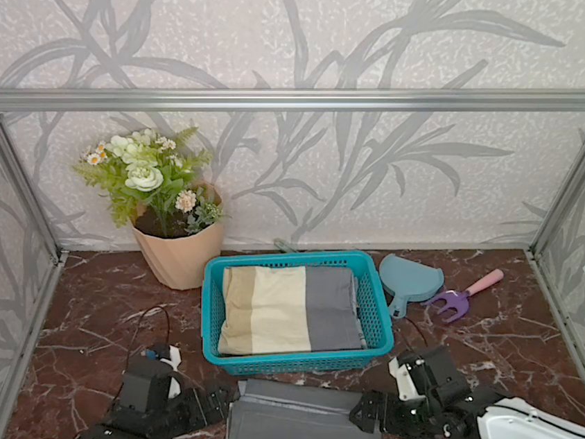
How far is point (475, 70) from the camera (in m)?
0.950
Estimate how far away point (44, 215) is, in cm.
118.6
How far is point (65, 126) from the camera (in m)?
1.024
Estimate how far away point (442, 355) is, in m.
0.721
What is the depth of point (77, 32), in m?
0.886
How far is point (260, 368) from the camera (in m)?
0.983
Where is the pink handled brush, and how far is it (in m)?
(495, 276), 1.166 m
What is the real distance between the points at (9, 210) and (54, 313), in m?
0.238
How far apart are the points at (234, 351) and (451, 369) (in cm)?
41.3
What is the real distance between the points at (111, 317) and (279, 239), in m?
0.436
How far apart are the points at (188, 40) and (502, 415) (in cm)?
78.2
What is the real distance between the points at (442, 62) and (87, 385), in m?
0.907
